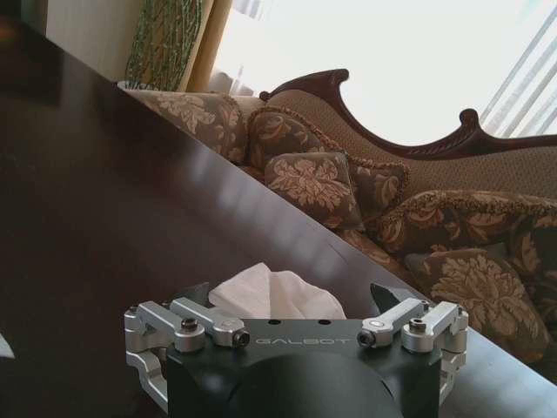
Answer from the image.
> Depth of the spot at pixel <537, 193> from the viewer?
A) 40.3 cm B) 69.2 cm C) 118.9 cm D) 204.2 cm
C)
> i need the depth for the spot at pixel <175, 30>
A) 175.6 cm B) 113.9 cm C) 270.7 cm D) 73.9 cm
A)
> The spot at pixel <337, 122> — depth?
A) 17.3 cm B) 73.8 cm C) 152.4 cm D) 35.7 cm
C)
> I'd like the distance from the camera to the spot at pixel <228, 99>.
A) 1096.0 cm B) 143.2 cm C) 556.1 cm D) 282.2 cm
B)
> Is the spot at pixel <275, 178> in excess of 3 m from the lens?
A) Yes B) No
B)
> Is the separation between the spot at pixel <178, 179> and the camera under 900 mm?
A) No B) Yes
B)
